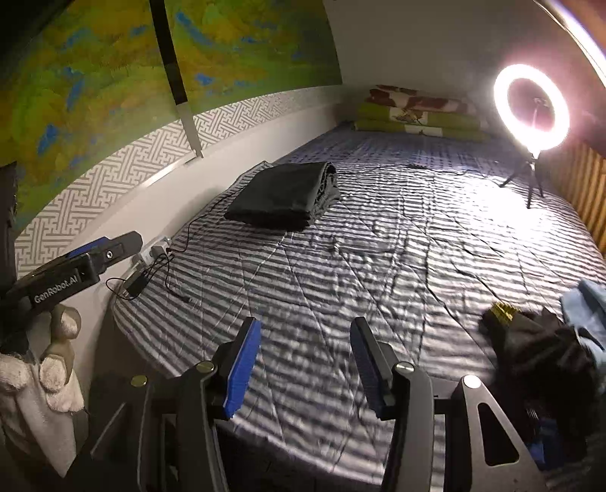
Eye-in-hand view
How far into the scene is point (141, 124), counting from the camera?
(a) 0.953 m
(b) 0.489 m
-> b
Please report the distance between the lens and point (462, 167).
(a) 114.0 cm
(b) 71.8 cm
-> b
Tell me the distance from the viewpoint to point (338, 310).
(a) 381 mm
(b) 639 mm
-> a
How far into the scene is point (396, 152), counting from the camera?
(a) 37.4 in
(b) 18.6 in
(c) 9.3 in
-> a
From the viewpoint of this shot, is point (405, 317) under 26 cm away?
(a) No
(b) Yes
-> a
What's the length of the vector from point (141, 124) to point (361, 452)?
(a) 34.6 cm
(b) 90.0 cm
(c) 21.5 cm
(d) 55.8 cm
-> b
